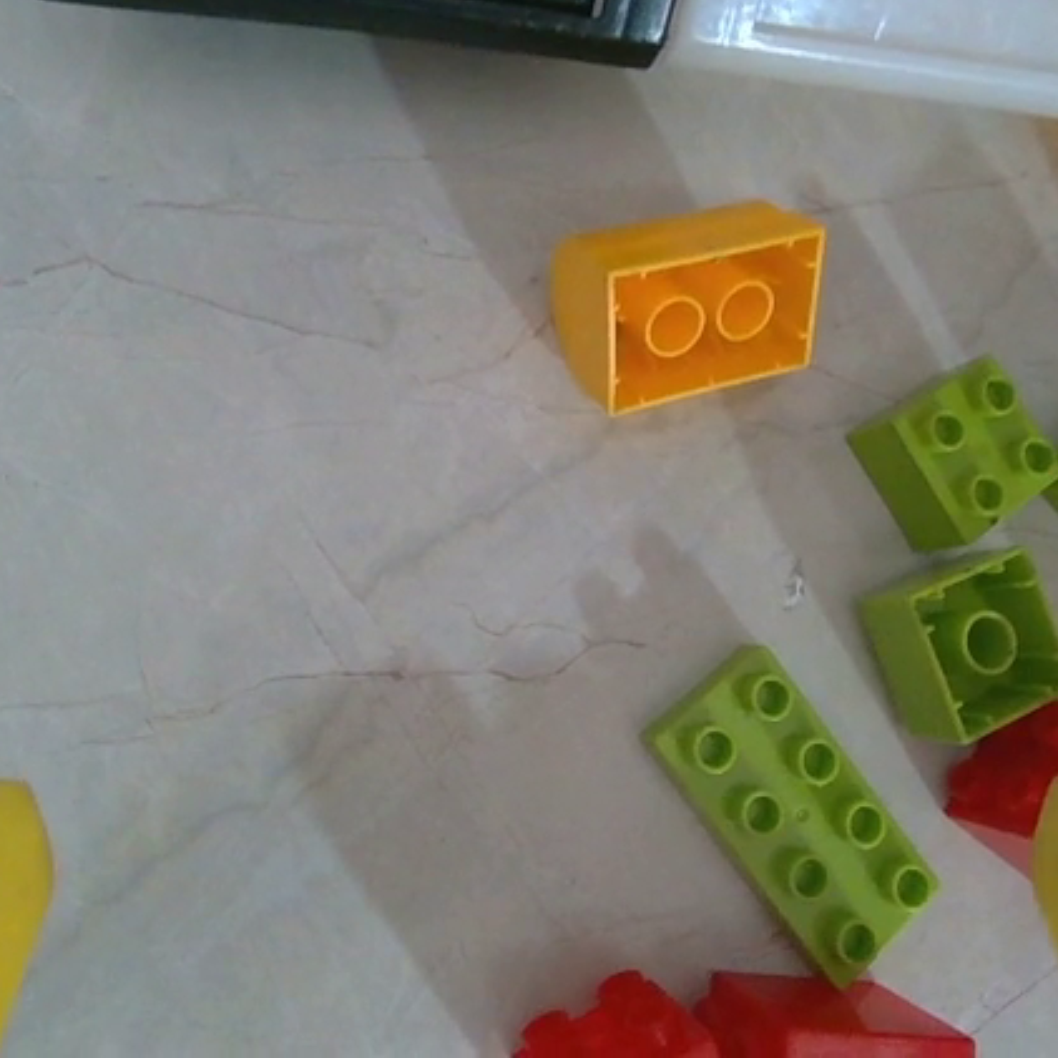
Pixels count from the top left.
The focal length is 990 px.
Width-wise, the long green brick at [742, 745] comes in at 3 cm.
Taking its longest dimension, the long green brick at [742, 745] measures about 6 cm.
